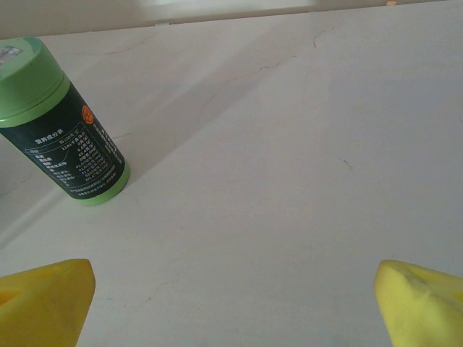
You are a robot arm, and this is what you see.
Q: How much reach is still needed along the approach axis to get level with the green cylinder?
A: 8.3 centimeters
Q: Exercise: find the lateral displacement from the fingertips to the green cylinder.
A: left: 10.3 centimeters
Q: In the gripper's frame of reference, is the green cylinder up or down from the jaws' axis, and how much?
A: up: 2.9 centimeters
